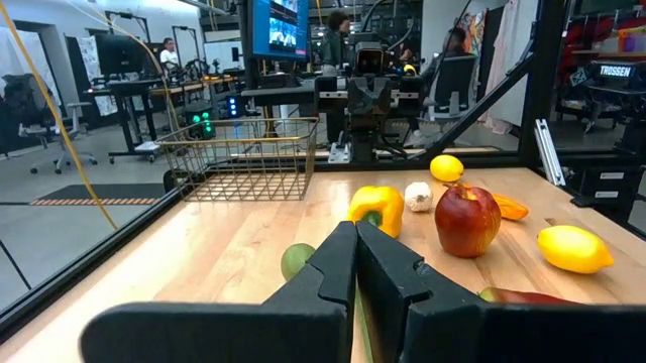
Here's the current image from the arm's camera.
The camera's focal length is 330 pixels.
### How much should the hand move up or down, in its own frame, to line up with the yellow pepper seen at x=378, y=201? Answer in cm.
The gripper should go 11.1cm down.

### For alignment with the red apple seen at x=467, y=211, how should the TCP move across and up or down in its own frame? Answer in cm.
Go 15.3cm right and 10.1cm down.

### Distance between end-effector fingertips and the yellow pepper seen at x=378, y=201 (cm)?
32.5cm from the fingertips.

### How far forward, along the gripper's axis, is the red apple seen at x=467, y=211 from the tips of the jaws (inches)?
About 9.7in, forward only.

